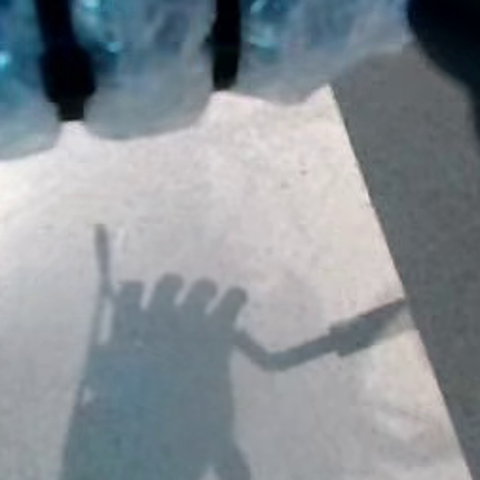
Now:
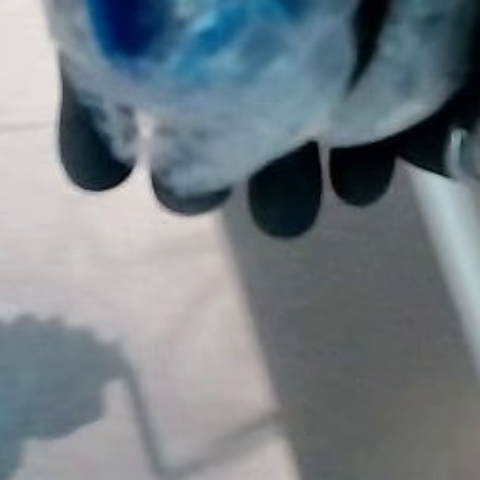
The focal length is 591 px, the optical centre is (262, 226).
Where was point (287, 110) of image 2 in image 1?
moved
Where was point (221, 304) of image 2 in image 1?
[333, 177]
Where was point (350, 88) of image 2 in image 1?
moved
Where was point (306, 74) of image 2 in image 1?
moved
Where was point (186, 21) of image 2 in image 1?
moved
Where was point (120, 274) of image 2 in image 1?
[215, 139]
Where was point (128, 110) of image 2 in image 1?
moved
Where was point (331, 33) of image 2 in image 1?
moved
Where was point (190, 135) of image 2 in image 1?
moved
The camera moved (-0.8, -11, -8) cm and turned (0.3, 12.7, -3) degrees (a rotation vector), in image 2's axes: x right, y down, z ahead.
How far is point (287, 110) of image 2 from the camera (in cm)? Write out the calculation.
In image 1: it moved, so can't triangulate
Depth by eye ≈ 8.1 cm
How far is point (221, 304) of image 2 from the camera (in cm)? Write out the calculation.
In image 1: (333, 177)
Lens distortion: small
Without the rotation = (333, 177) rotated by (-0.3, -12.7, 3) degrees = (204, 181)
Shift in y = 181 - 304 = -123 px
Pixels from centre = 181 - 226 = -45 px
Depth = (focal length * move down - pixels from centre * move ahead) / shift = (591 * (-11) - (-45) * (-8)) / (-123) = (-6501 - 360) / (-123) = -6861 / (-123) = 55.8 cm
